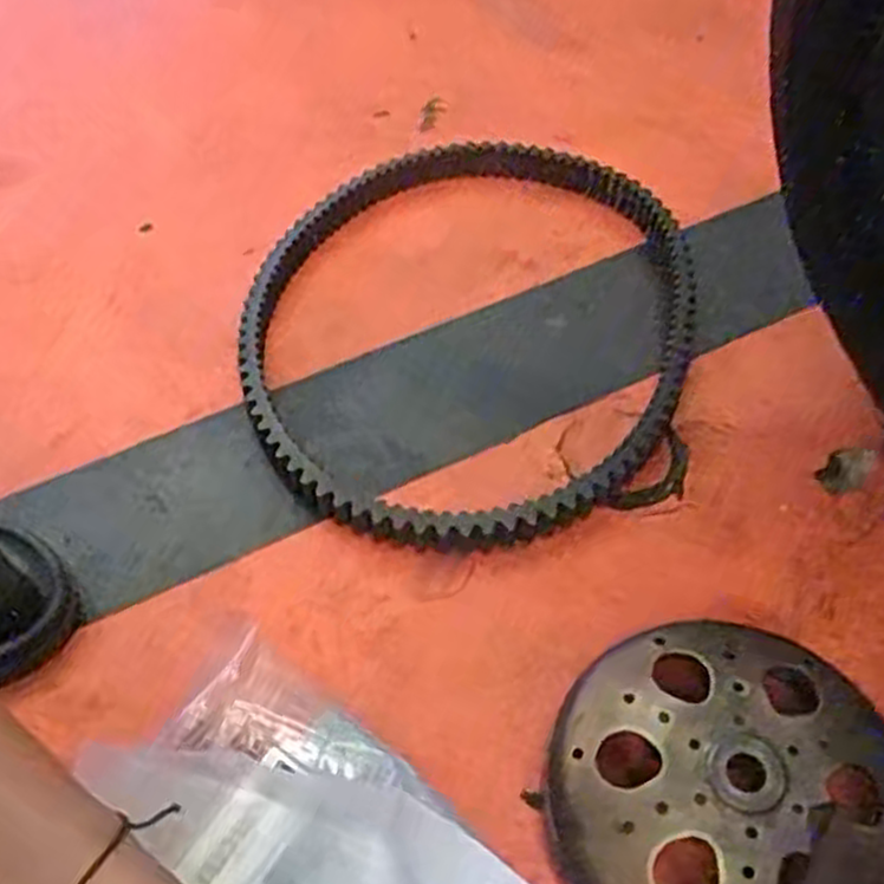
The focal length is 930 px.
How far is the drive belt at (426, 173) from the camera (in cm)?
59.6
